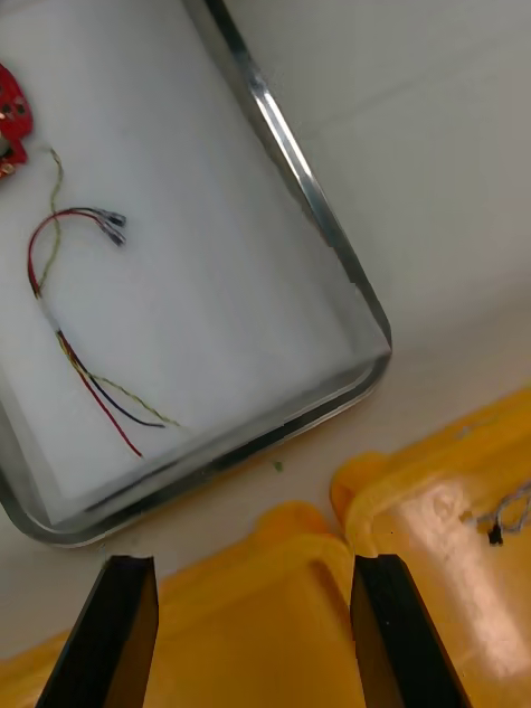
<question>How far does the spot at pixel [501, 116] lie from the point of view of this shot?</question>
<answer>30.4 cm</answer>
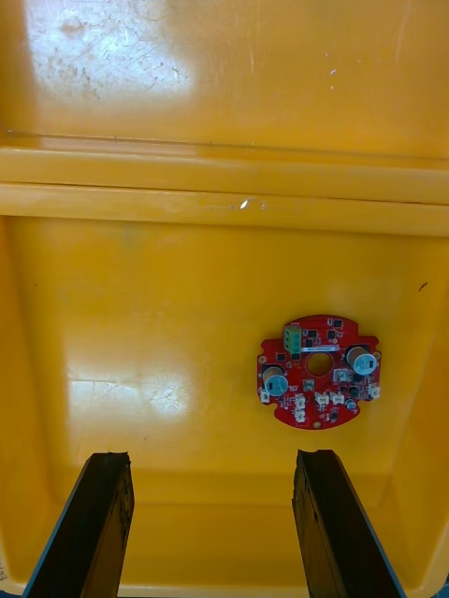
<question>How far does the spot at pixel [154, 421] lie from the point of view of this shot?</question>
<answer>29.4 cm</answer>
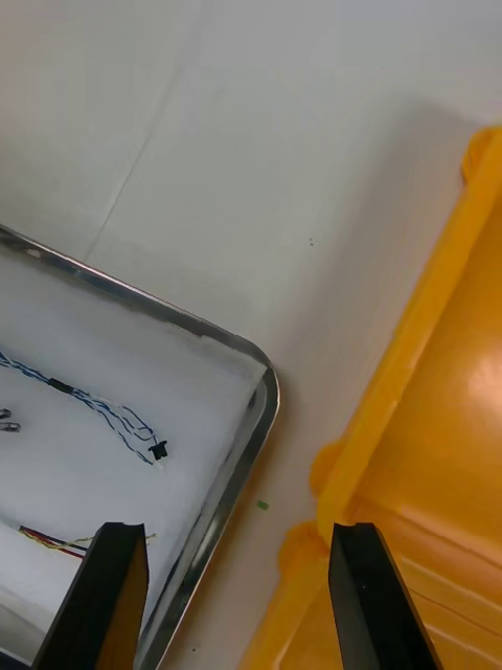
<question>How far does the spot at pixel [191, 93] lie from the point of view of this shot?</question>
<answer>29.8 cm</answer>
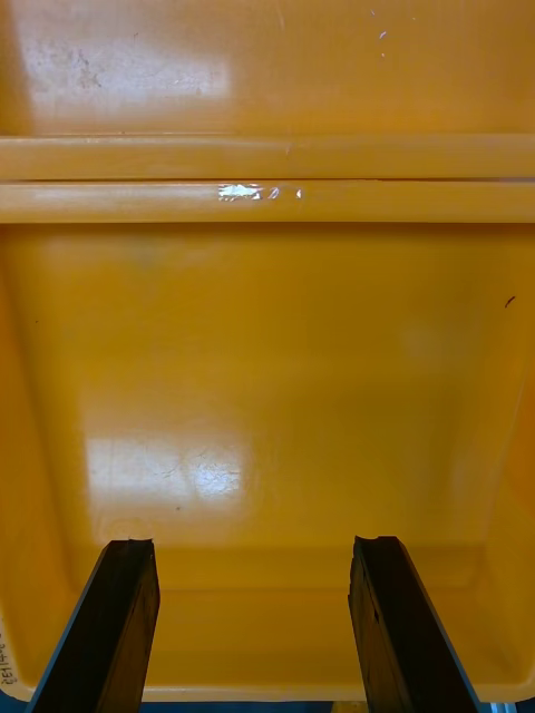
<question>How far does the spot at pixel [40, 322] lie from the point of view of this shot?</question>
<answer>24.8 cm</answer>
